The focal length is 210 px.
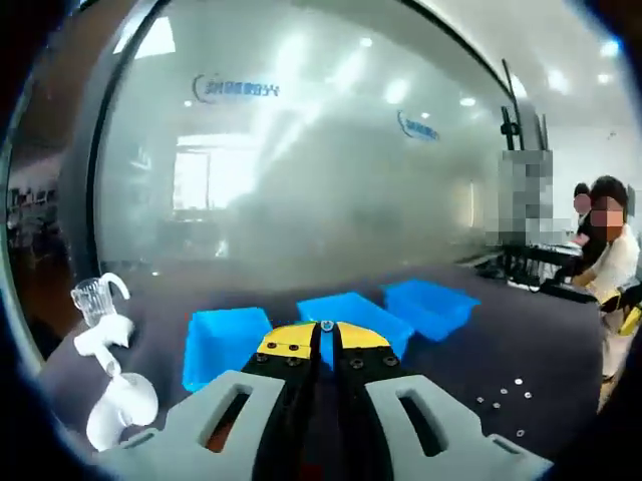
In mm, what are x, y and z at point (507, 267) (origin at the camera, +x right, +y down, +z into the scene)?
(754, 152, 643)

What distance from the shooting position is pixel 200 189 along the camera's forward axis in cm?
43.2

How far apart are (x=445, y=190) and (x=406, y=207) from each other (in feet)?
0.83

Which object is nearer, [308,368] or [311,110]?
[308,368]

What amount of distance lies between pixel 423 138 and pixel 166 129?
837 millimetres

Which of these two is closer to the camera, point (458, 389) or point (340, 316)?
point (458, 389)

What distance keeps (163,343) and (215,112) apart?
1.672ft

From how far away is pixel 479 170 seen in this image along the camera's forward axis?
0.90 metres

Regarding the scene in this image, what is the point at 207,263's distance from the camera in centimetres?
45.9

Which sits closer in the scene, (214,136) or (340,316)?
(340,316)

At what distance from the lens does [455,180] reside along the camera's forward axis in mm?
800

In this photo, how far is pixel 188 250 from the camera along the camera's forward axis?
0.44 meters

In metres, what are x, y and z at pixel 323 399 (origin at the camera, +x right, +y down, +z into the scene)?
(-0.004, 0.192, 0.186)

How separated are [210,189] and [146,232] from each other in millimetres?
204

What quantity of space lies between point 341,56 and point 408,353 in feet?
2.62

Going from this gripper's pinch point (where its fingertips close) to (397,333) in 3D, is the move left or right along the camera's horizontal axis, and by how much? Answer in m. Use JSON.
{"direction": "right", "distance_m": 0.100}

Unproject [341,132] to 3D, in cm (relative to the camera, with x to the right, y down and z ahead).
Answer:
(4.1, -27.8, 55.8)

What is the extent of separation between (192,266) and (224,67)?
0.53 meters

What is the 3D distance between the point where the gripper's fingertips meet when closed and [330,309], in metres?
0.26

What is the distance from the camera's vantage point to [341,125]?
1.820 feet

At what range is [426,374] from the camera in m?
0.21

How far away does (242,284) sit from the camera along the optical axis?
0.50 metres

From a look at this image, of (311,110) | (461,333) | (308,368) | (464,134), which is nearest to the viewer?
(308,368)

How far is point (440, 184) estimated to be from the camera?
29.74 inches

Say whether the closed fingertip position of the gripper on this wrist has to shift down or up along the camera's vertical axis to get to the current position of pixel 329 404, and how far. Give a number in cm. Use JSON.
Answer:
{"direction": "down", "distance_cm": 14.3}

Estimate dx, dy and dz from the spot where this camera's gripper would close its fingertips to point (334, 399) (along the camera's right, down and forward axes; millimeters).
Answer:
(11, 142, 62)

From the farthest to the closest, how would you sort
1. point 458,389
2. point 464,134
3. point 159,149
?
point 464,134 > point 159,149 > point 458,389
